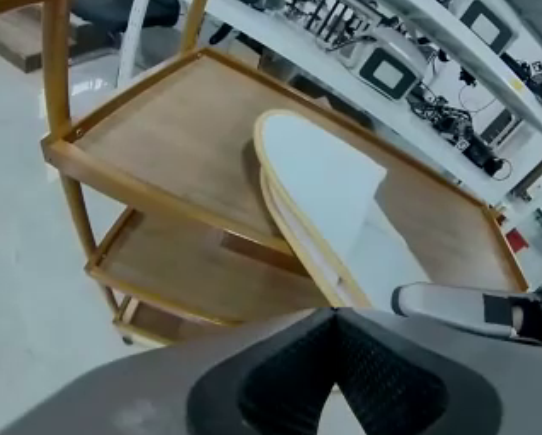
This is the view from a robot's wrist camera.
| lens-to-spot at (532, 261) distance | 221.8 centimeters |
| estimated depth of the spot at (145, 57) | 147.4 centimeters |
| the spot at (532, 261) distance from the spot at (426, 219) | 357.3 centimeters |
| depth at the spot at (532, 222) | 310.2 centimeters |
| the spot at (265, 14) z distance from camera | 96.4 centimeters |
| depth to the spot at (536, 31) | 70.9 centimeters |
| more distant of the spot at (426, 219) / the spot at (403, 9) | the spot at (403, 9) |
